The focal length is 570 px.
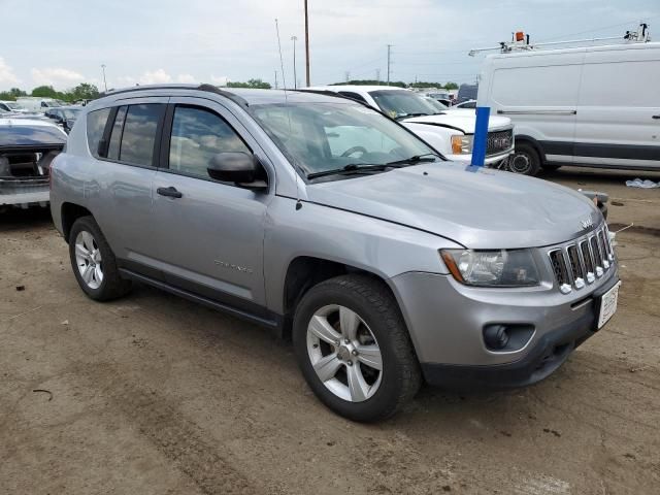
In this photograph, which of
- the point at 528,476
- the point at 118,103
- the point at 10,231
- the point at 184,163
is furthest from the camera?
the point at 10,231

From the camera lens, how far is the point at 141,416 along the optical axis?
10.4 ft

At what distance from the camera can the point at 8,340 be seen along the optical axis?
14.0 feet

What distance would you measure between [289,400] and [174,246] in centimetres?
132

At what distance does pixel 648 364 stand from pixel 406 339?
190cm

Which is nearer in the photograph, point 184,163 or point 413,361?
point 413,361

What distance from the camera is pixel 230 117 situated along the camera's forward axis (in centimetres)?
355

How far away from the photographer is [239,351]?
3.99 m

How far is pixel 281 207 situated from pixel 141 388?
1.42 meters

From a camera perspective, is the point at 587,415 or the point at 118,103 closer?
the point at 587,415

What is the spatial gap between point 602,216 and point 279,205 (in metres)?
1.93

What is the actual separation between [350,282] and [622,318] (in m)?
2.63

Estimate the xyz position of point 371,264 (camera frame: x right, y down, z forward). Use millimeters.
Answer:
(200, 81, 2748)

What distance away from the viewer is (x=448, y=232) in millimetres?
2609

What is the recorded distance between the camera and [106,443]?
9.60 feet

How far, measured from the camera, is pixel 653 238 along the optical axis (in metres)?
6.70

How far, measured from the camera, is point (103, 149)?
4613mm

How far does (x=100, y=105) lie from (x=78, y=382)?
2399 millimetres

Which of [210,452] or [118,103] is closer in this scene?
[210,452]

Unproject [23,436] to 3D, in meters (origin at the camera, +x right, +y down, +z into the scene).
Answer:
(-1.61, 0.99, 3.01)

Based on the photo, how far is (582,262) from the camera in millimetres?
2842

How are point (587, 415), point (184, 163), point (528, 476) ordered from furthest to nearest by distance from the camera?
1. point (184, 163)
2. point (587, 415)
3. point (528, 476)

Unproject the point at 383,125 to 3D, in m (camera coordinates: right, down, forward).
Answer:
(0.40, -0.91, 4.28)
